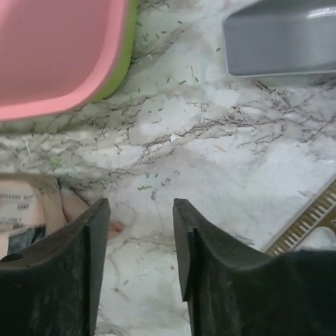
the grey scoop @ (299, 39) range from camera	24.7 cm
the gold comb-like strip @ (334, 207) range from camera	23.9 cm
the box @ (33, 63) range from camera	18.6 cm
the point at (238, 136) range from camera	27.0 cm
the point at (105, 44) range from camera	21.4 cm
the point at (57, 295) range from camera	5.9 cm
